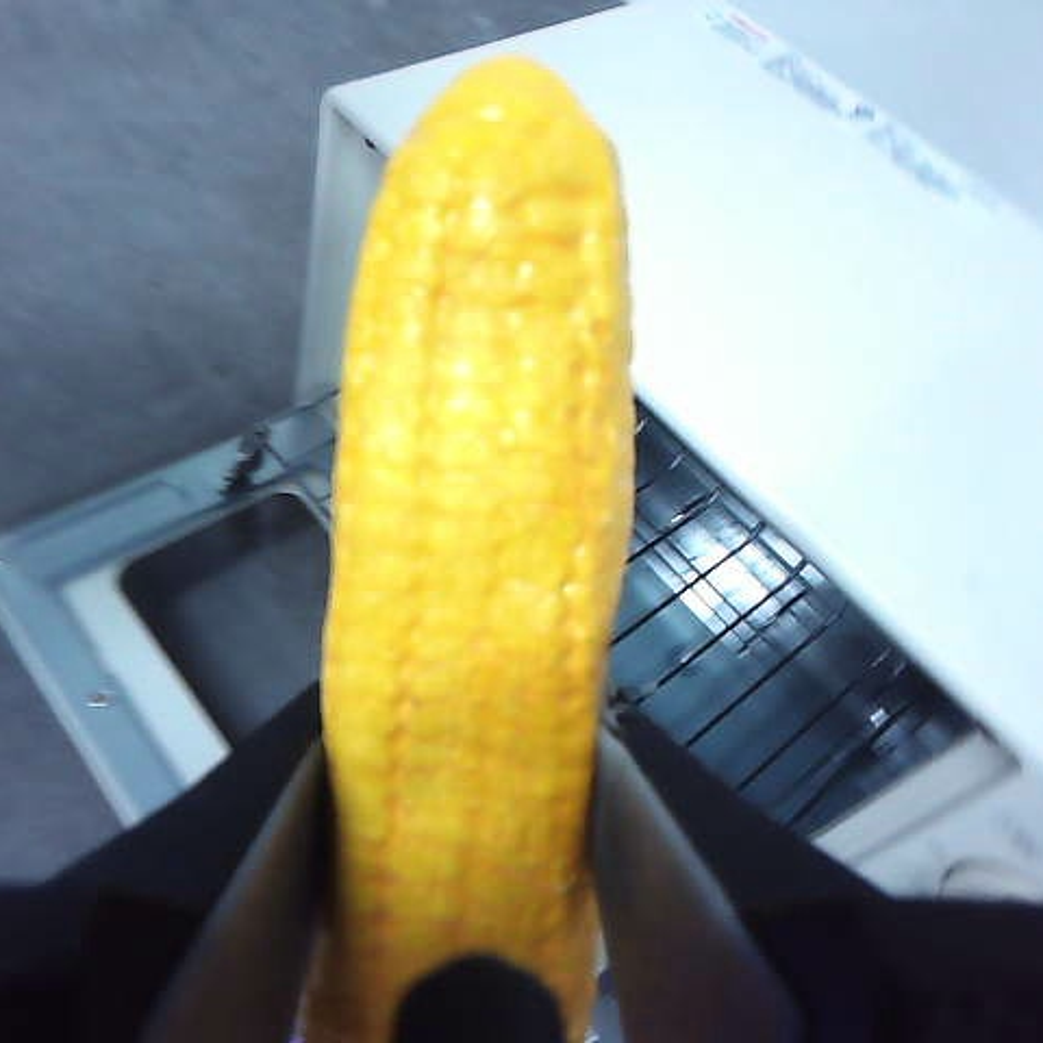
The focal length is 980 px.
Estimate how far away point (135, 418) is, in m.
0.500
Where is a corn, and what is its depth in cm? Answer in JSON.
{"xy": [481, 544], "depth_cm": 10.0}
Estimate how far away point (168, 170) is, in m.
0.615
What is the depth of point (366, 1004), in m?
0.110
